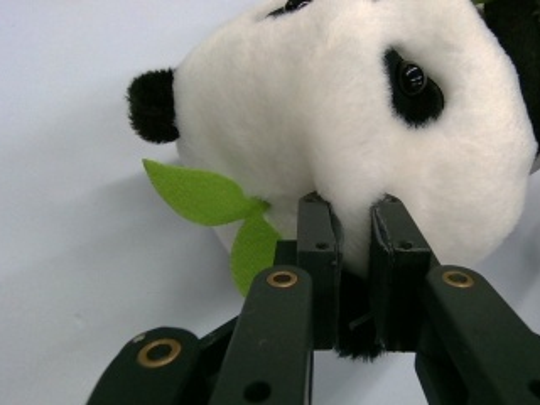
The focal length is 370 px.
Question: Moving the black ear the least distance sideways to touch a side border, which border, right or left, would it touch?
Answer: left

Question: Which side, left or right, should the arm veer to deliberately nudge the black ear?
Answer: left

